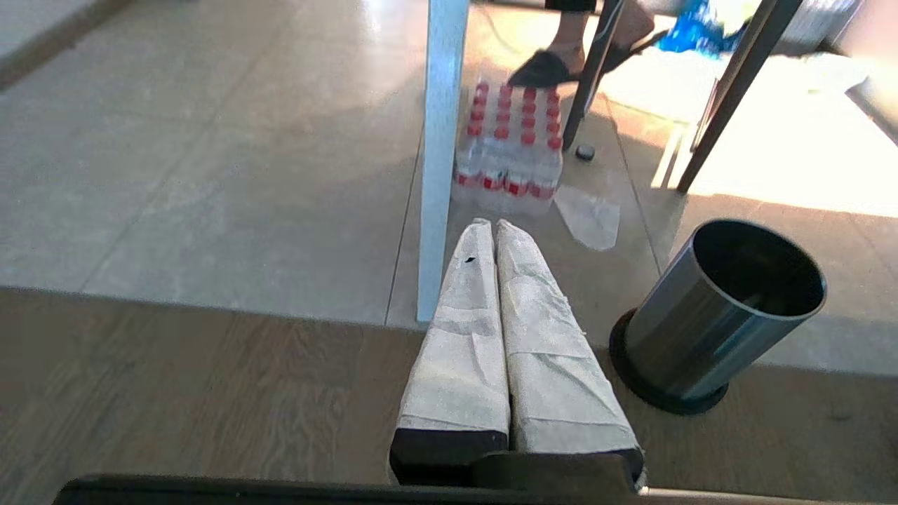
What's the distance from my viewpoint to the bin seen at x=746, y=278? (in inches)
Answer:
31.3 in.
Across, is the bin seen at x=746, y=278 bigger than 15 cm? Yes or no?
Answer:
Yes.
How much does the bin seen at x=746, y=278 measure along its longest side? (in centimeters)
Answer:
37.0 cm.
